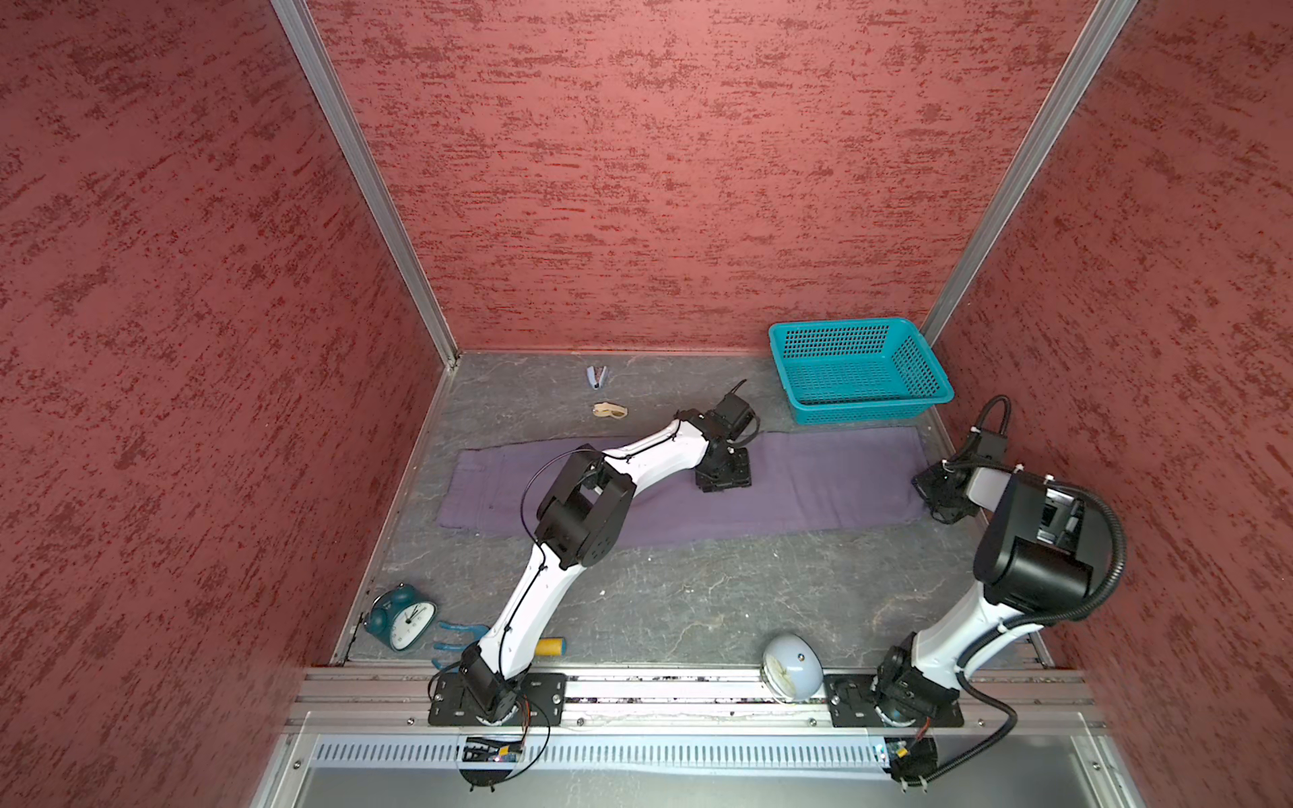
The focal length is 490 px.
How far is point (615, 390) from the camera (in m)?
1.170
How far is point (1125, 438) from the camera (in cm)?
71.2
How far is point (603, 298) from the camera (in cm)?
113.1
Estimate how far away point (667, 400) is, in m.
1.148
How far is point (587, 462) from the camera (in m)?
0.600
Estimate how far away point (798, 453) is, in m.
1.078
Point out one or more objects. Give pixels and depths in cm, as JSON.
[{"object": "teal plastic basket", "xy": [858, 367], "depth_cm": 121.4}, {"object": "small blue grey clip", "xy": [594, 374], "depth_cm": 117.1}, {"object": "small tan wooden object", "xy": [604, 409], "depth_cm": 110.4}, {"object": "white dome object", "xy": [790, 662], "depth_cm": 71.6}]
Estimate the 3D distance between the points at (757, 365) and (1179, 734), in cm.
90.4
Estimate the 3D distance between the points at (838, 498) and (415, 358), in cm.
97.6
